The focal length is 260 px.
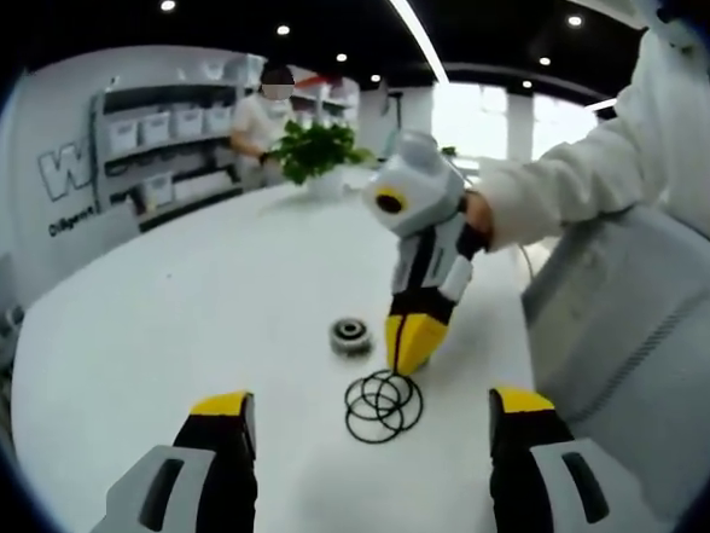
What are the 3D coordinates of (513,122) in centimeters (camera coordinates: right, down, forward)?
(308.2, -289.4, 378.9)

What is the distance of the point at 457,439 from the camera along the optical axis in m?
0.148

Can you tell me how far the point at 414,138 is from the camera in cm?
18.4

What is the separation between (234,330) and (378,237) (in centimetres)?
34.6

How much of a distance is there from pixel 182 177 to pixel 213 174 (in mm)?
368

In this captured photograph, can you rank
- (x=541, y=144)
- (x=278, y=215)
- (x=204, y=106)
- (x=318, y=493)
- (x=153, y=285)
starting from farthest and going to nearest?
(x=541, y=144) → (x=204, y=106) → (x=278, y=215) → (x=153, y=285) → (x=318, y=493)

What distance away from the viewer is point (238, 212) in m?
0.842

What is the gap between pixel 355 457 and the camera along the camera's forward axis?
14.4cm

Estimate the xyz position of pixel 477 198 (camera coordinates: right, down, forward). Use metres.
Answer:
(0.113, -0.064, 0.214)

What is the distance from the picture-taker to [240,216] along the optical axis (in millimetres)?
776

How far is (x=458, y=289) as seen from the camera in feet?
0.569

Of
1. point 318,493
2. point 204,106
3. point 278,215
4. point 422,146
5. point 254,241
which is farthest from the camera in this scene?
point 204,106

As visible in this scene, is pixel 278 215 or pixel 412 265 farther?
pixel 278 215

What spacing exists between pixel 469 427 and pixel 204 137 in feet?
8.153

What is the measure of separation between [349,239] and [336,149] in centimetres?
44.5

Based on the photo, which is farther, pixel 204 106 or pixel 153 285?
pixel 204 106

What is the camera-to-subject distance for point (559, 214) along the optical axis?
21.4cm

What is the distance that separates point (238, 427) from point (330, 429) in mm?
114

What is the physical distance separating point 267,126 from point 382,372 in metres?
1.598

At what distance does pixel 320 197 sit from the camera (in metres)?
0.920

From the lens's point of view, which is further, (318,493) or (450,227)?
(450,227)

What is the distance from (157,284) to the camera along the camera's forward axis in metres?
0.380

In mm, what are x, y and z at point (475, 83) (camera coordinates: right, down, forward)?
(2344, -3712, 3796)
